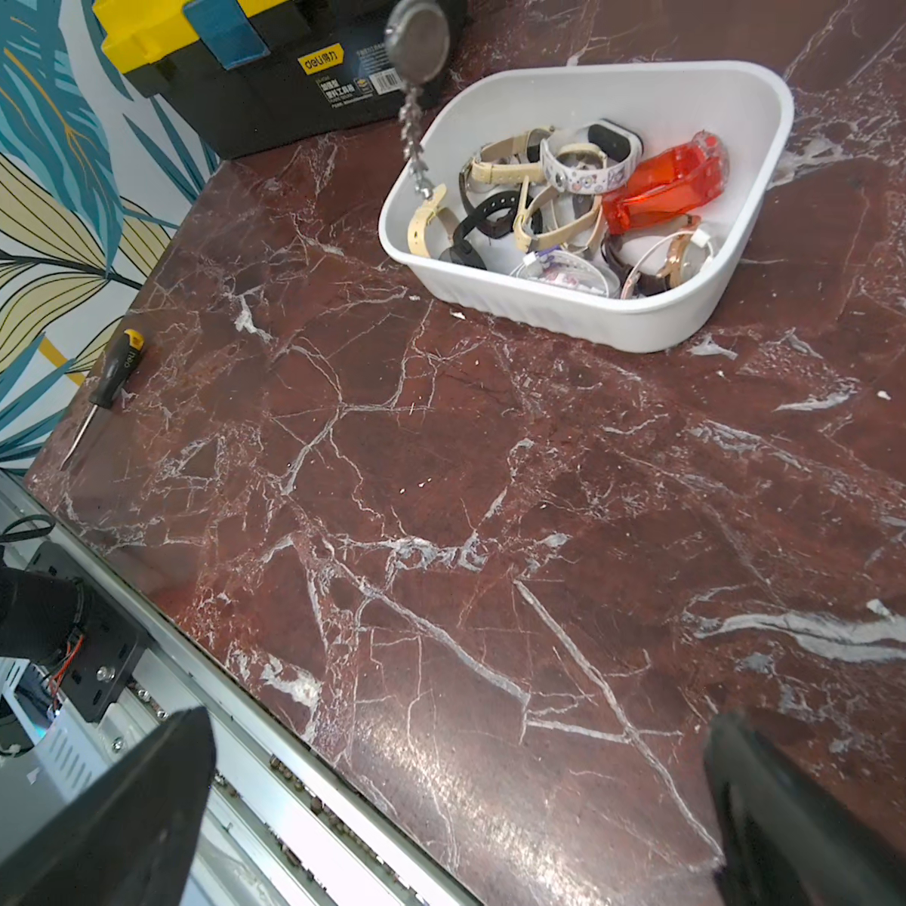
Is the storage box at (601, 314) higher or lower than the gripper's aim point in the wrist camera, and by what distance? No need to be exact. up by 2 cm
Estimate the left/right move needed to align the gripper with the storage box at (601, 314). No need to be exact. right by 8 cm
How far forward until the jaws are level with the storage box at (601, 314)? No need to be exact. about 22 cm
